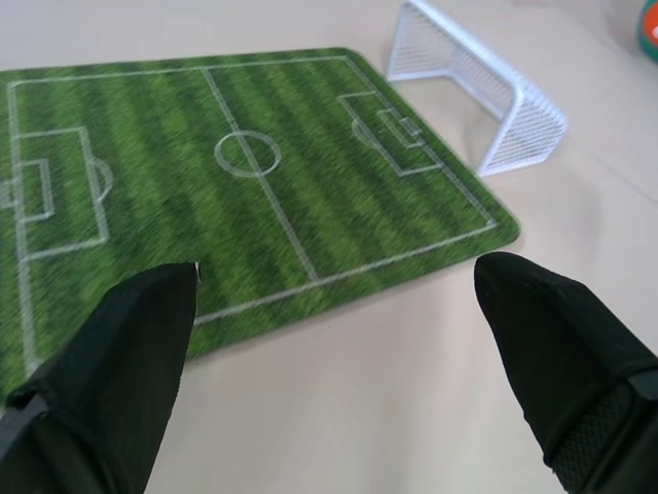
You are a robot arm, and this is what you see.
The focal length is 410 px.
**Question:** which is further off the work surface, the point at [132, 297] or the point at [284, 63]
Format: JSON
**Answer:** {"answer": "point at [132, 297]"}

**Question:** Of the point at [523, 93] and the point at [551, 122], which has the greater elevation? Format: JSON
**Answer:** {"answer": "point at [523, 93]"}

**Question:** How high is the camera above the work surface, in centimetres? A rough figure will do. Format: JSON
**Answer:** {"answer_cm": 15}

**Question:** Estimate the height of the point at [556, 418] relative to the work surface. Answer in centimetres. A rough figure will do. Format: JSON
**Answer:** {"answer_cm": 8}

